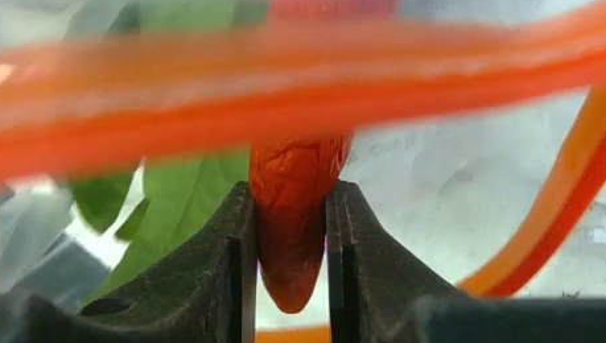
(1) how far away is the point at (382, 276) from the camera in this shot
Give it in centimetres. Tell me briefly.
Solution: Along the camera's viewing axis, the point at (382, 276) is 8.5 centimetres out.
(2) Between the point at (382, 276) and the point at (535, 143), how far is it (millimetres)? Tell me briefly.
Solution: The estimated distance from the point at (382, 276) to the point at (535, 143) is 123 millimetres.
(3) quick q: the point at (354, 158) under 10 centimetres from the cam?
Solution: nope
